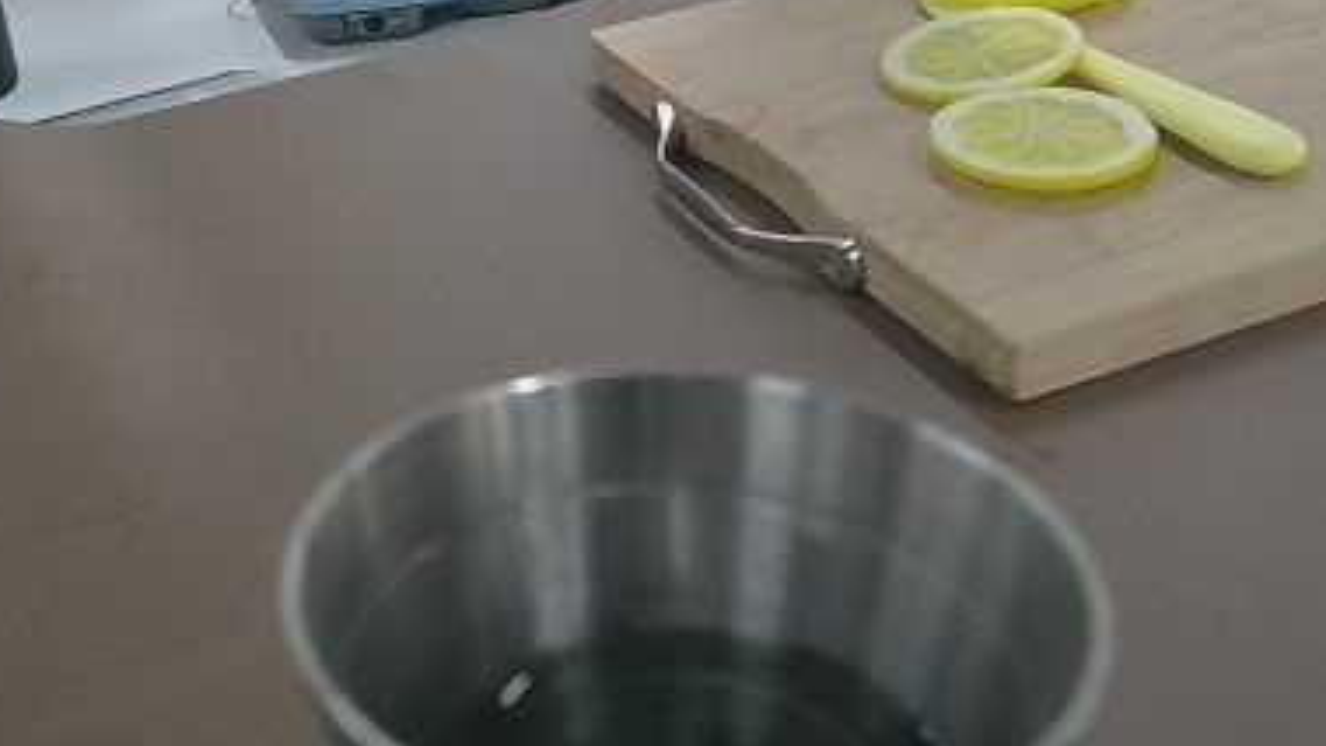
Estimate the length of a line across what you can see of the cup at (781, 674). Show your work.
Physical span ~ 9.1 cm
Edge pixels: (302, 674), (1103, 674)
Span in the image = 1103 - 302 = 801 px
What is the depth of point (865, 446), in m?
0.21
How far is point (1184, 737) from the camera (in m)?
0.28
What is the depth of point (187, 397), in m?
0.41
